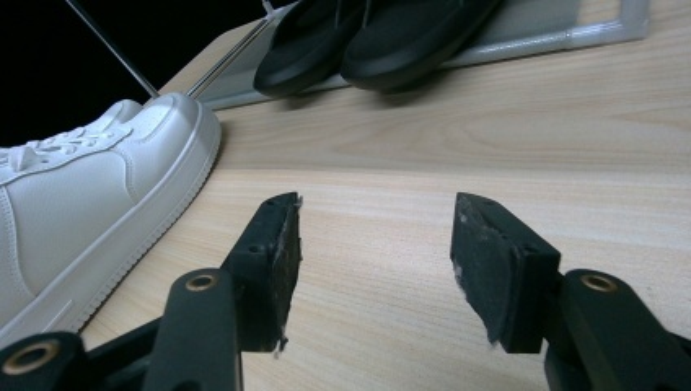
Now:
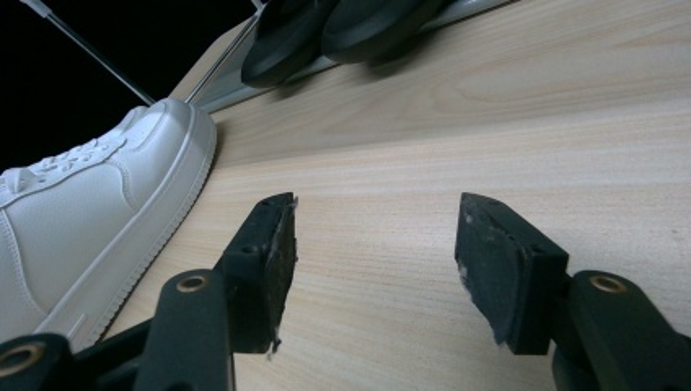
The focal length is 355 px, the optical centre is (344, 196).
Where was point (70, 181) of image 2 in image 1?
[74, 165]
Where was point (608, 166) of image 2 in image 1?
[598, 224]
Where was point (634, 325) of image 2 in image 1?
on the gripper
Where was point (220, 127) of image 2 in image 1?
[224, 128]
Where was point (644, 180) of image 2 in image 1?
[627, 240]
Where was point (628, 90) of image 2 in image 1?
[618, 158]
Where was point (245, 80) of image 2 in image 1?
[257, 87]
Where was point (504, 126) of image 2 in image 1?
[508, 172]
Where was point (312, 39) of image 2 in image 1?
[329, 59]
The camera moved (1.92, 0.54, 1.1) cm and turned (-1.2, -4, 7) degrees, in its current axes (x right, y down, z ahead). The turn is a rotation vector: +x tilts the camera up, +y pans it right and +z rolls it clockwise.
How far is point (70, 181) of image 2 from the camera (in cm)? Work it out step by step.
Match in image 1: (74, 165)
Lens distortion: small
With the camera's turn undone = (74, 165) rotated by (1.2, 4, -7) degrees = (109, 189)
Shift in x = 109 − 70 = 39 px
Pixels from centre = 109 − 344 = -235 px
Depth = (focal length × move right − pixels from centre × move ahead) / shift = (355 × 1.92 − (-235) × 1.1) / 39 = (681.6 − (-258.5)) / 39 = 940.1 / 39 = 24.1 cm
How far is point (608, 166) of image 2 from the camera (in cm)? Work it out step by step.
Match in image 1: (598, 224)
Lens distortion: small
With the camera's turn undone = (598, 224) rotated by (1.2, 4, -7) degrees = (638, 183)
Shift in x = 638 − 608 = 30 px
Pixels from centre = 638 − 344 = 294 px
Depth = (focal length × move right − pixels from centre × move ahead) / shift = (355 × 1.92 − 294 × 1.1) / 30 = (681.6 − 323.4) / 30 = 358.2 / 30 = 11.9 cm
